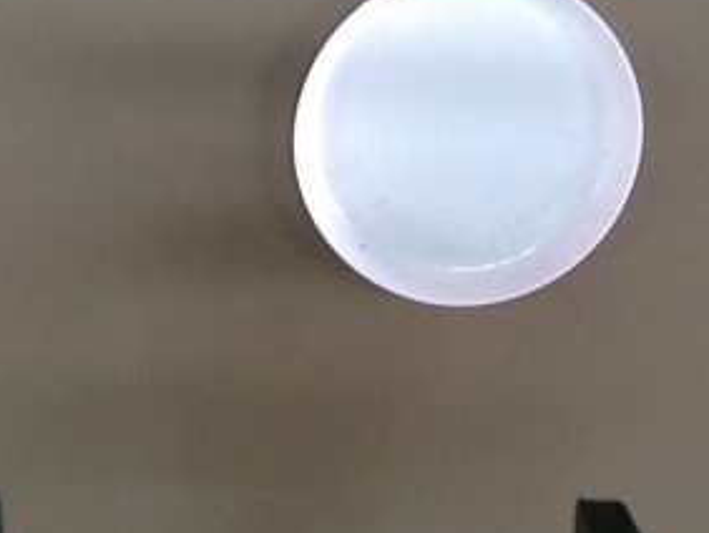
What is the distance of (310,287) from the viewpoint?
0.555 m

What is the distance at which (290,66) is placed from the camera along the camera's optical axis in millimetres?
509

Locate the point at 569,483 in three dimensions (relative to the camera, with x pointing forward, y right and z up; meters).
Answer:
(0.611, 0.132, -0.132)

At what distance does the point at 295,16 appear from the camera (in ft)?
1.639

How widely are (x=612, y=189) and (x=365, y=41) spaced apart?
156mm

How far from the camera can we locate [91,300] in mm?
552

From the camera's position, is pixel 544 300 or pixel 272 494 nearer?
pixel 544 300

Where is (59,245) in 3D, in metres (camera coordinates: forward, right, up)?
(0.539, -0.163, 0.013)

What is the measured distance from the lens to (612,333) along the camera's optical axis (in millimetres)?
576

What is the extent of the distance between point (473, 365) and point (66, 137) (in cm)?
26.5

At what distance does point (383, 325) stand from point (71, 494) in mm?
213

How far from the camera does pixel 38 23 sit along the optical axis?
1.622 ft

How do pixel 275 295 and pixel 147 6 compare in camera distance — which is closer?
pixel 147 6

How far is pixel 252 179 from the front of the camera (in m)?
0.531

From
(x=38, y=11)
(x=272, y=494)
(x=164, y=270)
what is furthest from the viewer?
(x=272, y=494)

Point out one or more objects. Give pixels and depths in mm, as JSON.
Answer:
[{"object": "pink plate", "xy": [466, 134], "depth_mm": 525}]

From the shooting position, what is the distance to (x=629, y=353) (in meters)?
0.581

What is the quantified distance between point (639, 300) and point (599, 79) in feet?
0.447
